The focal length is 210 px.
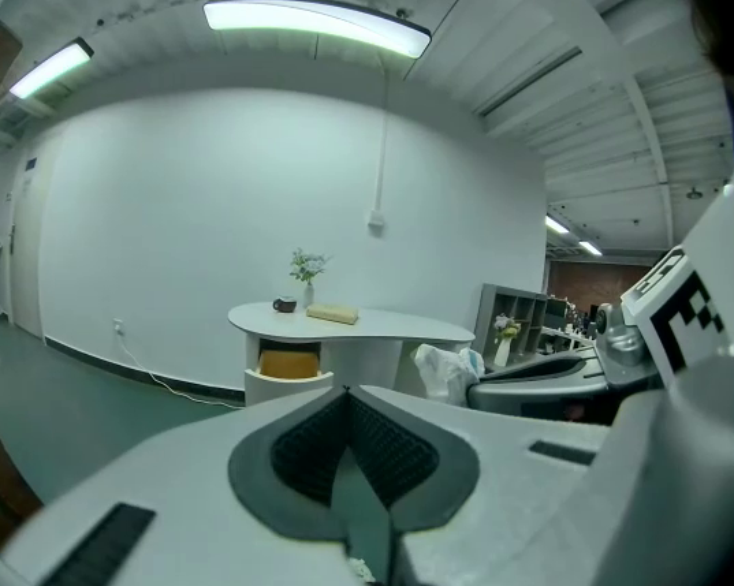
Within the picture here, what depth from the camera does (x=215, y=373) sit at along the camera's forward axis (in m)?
1.123

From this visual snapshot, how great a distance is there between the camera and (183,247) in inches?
37.95

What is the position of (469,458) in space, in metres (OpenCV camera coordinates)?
(0.030, 0.046, 0.047)

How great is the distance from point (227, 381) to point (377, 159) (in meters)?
1.831

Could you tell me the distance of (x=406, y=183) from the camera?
132.4 centimetres

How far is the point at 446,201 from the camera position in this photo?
1.431 meters

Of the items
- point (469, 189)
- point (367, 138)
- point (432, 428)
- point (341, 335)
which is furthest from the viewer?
point (469, 189)

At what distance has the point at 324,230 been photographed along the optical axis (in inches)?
47.61

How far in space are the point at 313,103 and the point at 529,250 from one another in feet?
7.406

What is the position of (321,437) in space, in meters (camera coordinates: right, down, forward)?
(-0.018, 0.063, 0.077)

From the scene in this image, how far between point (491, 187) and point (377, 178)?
1056mm

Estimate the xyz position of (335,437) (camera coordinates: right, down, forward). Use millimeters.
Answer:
(-14, 71, 88)

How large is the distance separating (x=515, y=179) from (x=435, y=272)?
1.349m

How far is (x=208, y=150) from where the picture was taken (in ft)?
3.000

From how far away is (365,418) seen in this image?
0.280 ft

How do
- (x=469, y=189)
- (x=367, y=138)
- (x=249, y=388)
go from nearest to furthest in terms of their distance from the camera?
(x=249, y=388) < (x=367, y=138) < (x=469, y=189)

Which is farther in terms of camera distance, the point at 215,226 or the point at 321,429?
the point at 215,226

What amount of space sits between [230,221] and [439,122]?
1.725m

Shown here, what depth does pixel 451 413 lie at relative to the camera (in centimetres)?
7.5

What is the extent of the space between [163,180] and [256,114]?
755 millimetres

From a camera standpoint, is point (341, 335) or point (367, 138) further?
point (367, 138)

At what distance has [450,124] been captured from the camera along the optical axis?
137.1cm
